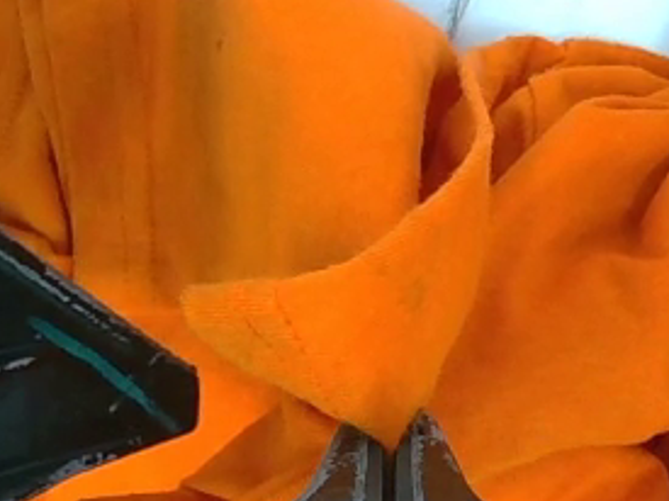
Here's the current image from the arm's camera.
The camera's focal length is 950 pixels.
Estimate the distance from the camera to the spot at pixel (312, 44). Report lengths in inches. 7.4 inches
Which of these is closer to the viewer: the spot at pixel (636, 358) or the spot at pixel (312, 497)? the spot at pixel (312, 497)
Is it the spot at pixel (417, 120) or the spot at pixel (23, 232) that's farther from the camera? the spot at pixel (23, 232)
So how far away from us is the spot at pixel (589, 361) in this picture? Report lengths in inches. 7.2 inches
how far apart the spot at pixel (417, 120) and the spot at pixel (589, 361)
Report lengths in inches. 2.3 inches
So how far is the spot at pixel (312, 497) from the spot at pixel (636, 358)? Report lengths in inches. 3.9 inches
